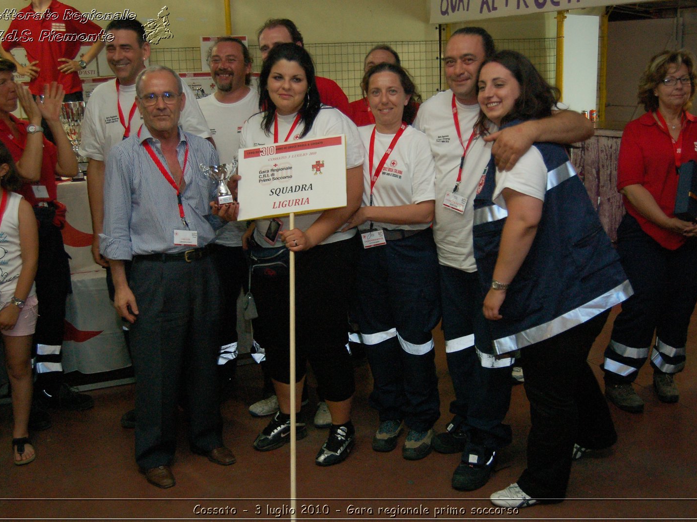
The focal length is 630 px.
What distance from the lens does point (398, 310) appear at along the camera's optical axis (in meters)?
2.77

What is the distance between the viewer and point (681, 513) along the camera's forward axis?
2379mm

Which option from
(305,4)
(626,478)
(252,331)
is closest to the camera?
(626,478)

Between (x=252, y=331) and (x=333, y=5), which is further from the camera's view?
(x=333, y=5)

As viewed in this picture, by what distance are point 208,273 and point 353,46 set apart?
210 inches

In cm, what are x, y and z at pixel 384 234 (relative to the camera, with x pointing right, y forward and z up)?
(15, 272, 11)

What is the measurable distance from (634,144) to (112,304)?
119 inches

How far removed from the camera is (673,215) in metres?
3.09

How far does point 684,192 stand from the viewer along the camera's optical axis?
3.05 meters

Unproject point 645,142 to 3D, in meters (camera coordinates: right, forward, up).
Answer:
(1.48, 3.14, 0.59)

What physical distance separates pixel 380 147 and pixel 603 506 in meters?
1.70

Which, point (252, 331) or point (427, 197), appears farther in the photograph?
point (252, 331)

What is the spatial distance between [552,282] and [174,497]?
5.74 ft

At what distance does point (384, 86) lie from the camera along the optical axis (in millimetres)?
2664

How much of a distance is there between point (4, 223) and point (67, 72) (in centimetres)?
154

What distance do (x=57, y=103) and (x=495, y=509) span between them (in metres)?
2.79

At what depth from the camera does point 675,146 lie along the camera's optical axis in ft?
10.2

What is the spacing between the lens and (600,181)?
19.8 ft

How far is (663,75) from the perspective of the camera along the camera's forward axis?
3.07 metres

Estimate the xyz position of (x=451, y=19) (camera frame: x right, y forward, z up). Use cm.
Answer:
(101, 620, 237)

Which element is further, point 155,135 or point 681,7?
point 681,7

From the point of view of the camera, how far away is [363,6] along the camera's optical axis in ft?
24.5

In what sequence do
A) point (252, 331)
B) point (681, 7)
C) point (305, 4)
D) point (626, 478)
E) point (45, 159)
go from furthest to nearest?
1. point (681, 7)
2. point (305, 4)
3. point (252, 331)
4. point (45, 159)
5. point (626, 478)
